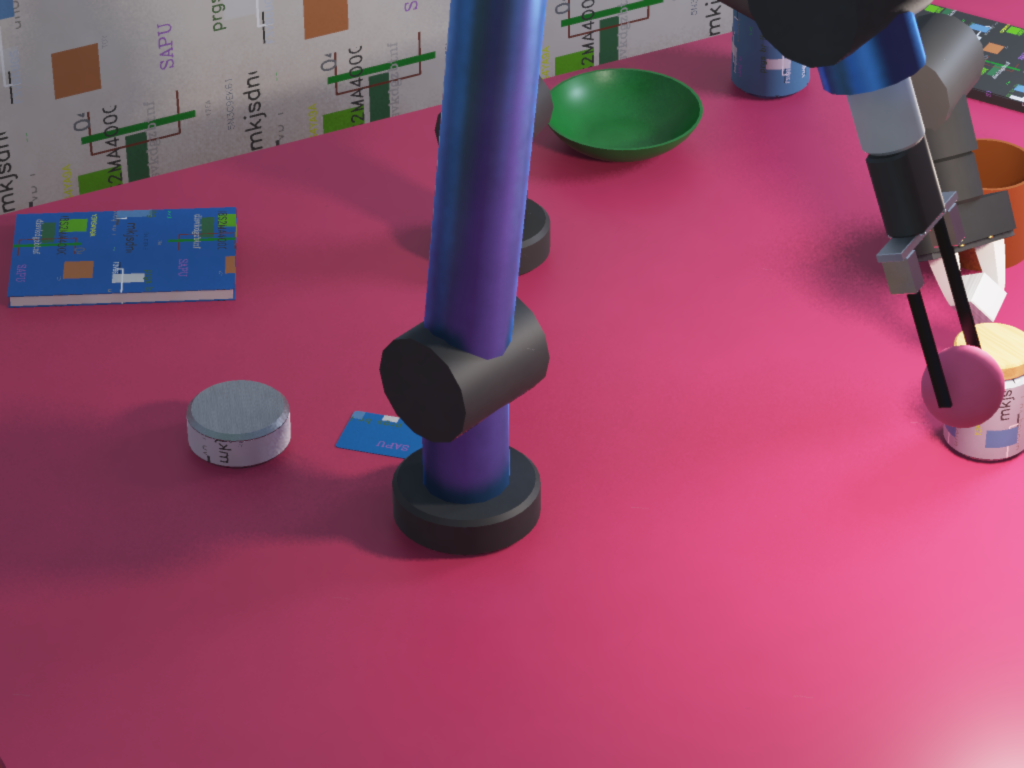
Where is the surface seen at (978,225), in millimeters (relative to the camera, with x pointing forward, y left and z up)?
(2904, -388, 132)

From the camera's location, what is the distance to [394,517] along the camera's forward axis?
2808mm

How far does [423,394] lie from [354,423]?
0.738ft

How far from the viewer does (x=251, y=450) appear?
2860 millimetres

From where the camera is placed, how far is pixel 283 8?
3586 millimetres

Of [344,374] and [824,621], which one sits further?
[344,374]

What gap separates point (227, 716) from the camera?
8.585 ft

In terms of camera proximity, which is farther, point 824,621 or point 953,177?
point 953,177

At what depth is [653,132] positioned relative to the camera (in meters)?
3.302

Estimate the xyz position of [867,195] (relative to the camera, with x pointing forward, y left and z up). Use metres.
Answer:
(3.216, -0.327, 0.174)

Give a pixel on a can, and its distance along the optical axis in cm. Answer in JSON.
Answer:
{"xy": [238, 424], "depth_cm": 286.4}

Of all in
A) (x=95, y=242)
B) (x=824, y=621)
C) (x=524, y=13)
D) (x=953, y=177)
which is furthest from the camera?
(x=95, y=242)

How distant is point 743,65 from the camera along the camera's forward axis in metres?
3.347

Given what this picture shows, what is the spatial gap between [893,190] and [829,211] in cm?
89.5

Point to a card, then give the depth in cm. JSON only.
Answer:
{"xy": [379, 435], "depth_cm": 290.9}

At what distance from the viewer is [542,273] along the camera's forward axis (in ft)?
10.207

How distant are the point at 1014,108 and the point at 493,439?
0.830 metres

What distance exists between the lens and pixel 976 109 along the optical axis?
334.2 cm
